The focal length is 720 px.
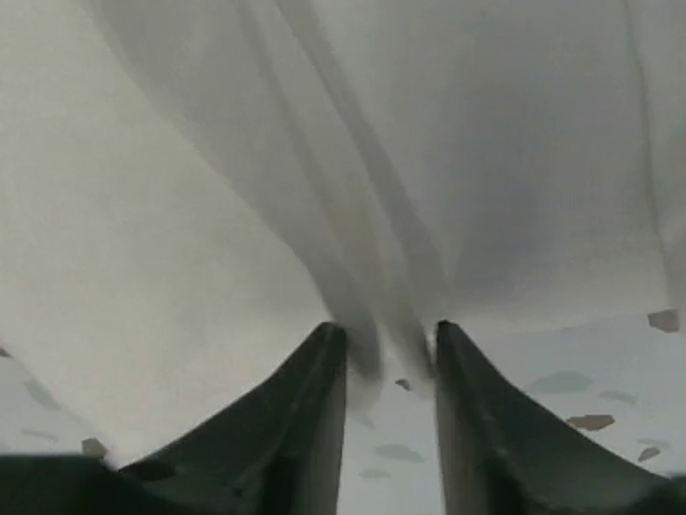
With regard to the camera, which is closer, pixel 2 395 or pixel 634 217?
pixel 634 217

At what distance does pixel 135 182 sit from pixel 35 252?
0.032 meters

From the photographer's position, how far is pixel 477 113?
124 millimetres

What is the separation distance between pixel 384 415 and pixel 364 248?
70 mm

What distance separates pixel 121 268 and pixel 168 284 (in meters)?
0.010

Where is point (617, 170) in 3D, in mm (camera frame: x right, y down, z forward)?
(51, -16, 129)

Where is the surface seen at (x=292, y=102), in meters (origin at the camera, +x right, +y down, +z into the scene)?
(-0.009, -0.027, 0.124)

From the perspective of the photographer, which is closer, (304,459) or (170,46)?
(304,459)

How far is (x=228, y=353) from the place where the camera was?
17.5 cm

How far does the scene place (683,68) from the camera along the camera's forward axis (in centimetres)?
11.2

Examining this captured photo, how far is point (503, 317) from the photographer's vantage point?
163 mm

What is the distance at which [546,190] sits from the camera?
134 millimetres

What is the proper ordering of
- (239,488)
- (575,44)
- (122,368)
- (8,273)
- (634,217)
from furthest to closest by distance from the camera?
1. (122,368)
2. (8,273)
3. (634,217)
4. (575,44)
5. (239,488)

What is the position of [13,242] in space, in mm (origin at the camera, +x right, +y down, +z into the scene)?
(-68, -3, 153)

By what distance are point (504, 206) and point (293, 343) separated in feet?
0.198

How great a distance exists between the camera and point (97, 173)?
139 millimetres

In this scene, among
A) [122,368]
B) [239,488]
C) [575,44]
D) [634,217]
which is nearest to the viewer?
[239,488]

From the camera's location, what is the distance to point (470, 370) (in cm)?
11.3

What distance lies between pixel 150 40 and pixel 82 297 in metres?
0.070

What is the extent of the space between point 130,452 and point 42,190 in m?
0.101

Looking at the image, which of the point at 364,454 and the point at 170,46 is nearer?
the point at 170,46

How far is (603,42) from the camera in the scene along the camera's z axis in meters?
0.111

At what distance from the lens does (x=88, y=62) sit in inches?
4.79
